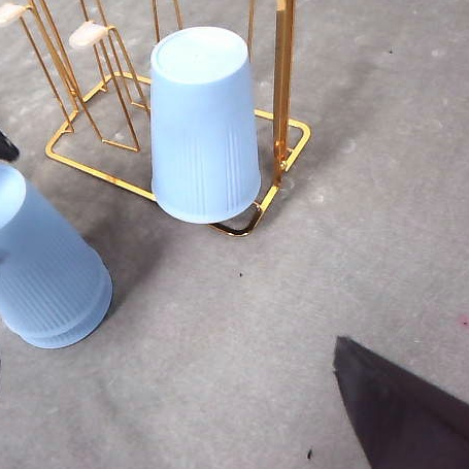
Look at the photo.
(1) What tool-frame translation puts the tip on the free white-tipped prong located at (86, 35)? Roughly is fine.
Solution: 0.05m to the left, 0.09m up and 0.23m forward, gripper frame.
